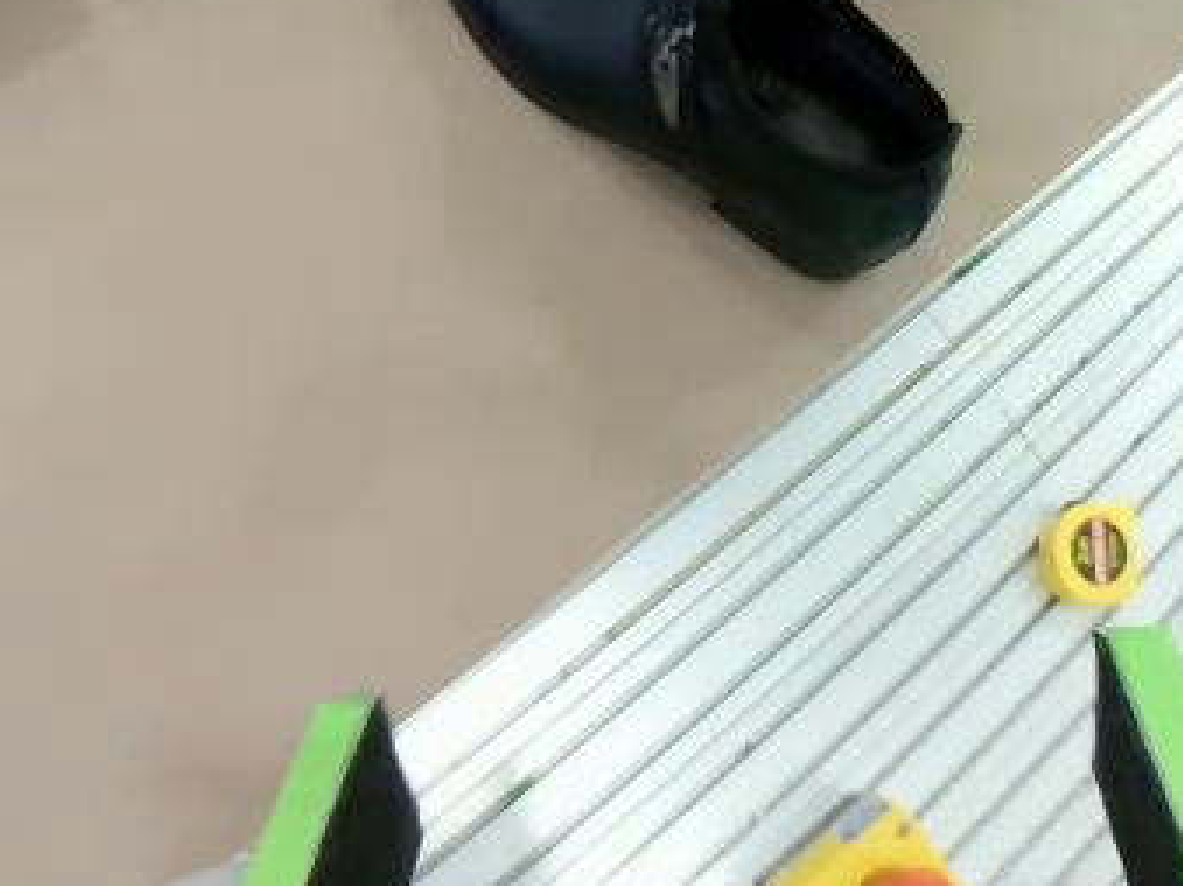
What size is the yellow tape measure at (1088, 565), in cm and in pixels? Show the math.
True size: about 6.0 cm
Opposite edges: (1088, 502), (1088, 607)
Size in the image = 607 - 502 = 105 px
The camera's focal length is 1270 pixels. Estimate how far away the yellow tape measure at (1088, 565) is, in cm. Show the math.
Distance from the camera = focal length * true size / size in the image = 1270 * 6.0 / 105 = 72.6 cm
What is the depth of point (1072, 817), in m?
0.68
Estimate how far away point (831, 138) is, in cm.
51.9
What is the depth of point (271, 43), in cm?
50.8
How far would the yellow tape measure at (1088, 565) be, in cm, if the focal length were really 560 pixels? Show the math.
Distance from the camera = focal length * true size / size in the image = 560 * 6.0 / 105 = 32.0 cm
